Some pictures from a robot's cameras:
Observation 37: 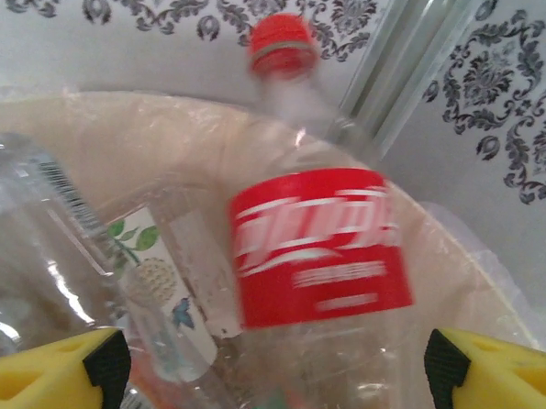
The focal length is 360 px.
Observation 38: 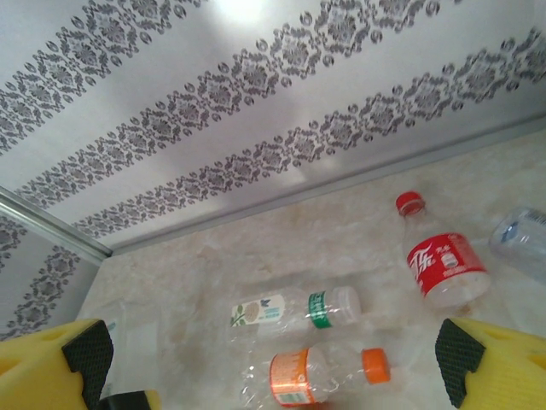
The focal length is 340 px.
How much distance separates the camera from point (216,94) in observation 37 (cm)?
24.8 centimetres
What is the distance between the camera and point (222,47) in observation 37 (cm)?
22.5 centimetres
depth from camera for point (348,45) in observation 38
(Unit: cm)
38.6 centimetres
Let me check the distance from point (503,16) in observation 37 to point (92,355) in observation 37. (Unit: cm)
24.7 centimetres
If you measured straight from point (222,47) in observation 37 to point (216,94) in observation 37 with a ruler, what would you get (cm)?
3.3 centimetres
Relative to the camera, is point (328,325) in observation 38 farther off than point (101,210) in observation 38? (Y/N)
N
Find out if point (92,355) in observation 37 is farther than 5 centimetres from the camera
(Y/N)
Y
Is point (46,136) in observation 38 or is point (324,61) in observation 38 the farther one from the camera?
point (46,136) in observation 38
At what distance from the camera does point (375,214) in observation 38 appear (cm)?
45.3 centimetres
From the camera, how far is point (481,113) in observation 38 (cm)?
42.9 centimetres
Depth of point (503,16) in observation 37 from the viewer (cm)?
19.8 centimetres
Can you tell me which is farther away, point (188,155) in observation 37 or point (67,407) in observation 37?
point (188,155) in observation 37
